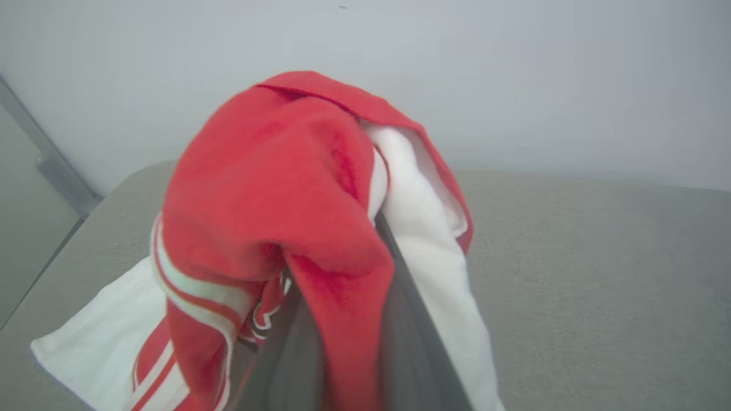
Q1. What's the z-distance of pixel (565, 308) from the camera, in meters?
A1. ~0.260 m.

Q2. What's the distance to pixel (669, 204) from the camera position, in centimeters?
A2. ~40.2 cm.

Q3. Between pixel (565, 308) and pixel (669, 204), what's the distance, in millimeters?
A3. ~326 mm.

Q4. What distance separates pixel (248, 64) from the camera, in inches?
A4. ~17.9 in.

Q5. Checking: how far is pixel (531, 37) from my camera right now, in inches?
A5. ~16.0 in.

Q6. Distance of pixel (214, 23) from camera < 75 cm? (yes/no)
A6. Yes.

